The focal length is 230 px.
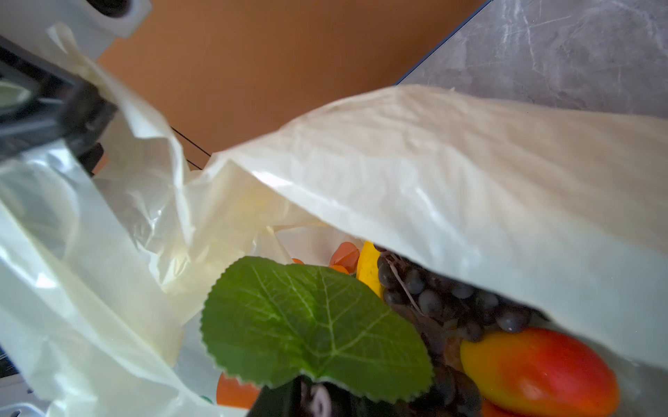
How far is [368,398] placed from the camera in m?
0.059

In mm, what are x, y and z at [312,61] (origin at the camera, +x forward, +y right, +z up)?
(419, -24, 236)

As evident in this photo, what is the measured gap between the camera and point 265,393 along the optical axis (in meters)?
0.061

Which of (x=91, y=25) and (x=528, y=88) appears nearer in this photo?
(x=91, y=25)

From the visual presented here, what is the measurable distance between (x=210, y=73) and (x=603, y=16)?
0.525 m

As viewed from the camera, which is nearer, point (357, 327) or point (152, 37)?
point (357, 327)

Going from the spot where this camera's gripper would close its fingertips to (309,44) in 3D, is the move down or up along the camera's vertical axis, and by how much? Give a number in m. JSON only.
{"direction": "up", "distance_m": 0.304}

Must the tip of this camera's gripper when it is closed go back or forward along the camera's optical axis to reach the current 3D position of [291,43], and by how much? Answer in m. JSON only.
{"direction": "forward", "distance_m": 0.299}

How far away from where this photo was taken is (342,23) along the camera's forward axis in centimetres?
39.9

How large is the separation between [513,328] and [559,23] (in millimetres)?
375

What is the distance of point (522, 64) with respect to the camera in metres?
0.305

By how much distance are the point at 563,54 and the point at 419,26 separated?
0.242 metres

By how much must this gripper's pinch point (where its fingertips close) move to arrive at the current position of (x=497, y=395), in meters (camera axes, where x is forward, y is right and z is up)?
(0.055, 0.110, -0.065)

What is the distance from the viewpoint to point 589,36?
27.3cm

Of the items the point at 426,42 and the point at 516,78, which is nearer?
the point at 516,78

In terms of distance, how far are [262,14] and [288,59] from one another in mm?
68

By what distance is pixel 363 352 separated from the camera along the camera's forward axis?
0.074 m

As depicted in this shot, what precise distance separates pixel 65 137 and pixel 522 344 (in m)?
0.238

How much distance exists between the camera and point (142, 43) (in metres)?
0.337

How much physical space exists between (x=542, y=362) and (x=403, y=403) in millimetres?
143

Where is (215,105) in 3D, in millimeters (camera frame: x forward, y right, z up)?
(414, -194, 160)

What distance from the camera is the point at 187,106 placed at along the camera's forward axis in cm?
40.2

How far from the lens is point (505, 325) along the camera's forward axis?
0.155 metres

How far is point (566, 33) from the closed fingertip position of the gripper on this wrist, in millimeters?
434

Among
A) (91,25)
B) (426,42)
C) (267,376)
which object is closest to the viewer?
(267,376)

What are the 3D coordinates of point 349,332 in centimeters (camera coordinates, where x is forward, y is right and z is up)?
(7.3, 0.7, -3.8)

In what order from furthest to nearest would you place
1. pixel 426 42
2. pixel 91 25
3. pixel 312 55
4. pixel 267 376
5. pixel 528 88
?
pixel 426 42 > pixel 312 55 > pixel 528 88 > pixel 91 25 > pixel 267 376
